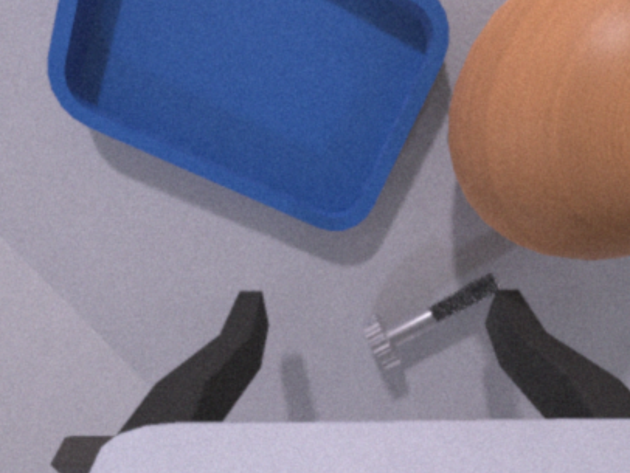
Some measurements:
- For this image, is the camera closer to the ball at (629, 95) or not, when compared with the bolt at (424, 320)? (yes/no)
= Yes
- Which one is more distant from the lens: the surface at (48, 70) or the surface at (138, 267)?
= surface at (138, 267)
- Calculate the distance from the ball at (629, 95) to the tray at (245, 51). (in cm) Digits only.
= 9.5
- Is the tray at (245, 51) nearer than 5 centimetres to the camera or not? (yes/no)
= No
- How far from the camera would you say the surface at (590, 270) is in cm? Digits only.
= 13.4
